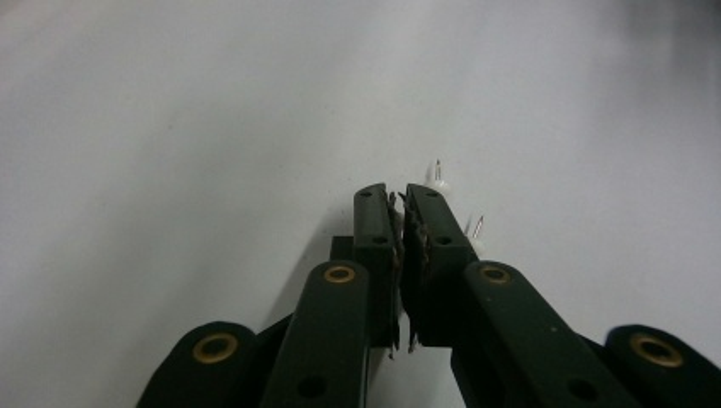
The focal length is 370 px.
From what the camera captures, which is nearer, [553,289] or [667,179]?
[553,289]

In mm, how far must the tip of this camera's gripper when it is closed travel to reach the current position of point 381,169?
20

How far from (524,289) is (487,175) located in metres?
0.071

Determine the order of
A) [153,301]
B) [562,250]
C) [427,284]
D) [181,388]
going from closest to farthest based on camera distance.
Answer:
[181,388] → [427,284] → [153,301] → [562,250]

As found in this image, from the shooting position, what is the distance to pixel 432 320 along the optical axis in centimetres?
7.9

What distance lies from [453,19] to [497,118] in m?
0.055

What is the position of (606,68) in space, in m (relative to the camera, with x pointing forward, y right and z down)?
(0.164, 0.110, -0.061)

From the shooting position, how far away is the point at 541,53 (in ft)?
0.534

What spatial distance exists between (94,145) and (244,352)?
9.7 cm

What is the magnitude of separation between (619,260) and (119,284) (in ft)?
0.505

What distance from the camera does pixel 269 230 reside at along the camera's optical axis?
0.111 meters

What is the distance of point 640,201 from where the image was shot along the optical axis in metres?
0.135

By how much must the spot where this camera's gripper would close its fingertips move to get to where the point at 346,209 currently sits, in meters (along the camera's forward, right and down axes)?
(0.006, -0.015, 0.000)

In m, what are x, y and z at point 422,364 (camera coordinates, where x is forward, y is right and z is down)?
(0.099, 0.017, 0.043)

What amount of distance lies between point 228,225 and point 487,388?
3.17 inches

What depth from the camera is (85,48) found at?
13.0 cm

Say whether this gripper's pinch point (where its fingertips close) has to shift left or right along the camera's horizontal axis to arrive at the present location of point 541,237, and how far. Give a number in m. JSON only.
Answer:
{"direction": "right", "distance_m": 0.051}

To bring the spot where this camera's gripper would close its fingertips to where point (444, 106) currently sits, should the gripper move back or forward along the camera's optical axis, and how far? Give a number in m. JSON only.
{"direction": "forward", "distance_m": 0.030}

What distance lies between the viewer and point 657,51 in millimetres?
175

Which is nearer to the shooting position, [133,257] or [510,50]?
[133,257]

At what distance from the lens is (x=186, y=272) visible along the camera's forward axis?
0.102m

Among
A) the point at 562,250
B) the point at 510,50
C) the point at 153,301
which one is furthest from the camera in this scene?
the point at 510,50

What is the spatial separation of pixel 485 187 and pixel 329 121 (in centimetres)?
6.0

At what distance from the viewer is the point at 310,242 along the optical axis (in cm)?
11.1

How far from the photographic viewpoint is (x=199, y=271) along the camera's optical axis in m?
0.103

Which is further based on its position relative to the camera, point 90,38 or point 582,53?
point 582,53

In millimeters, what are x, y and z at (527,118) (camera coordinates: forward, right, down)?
(145, 66, -34)
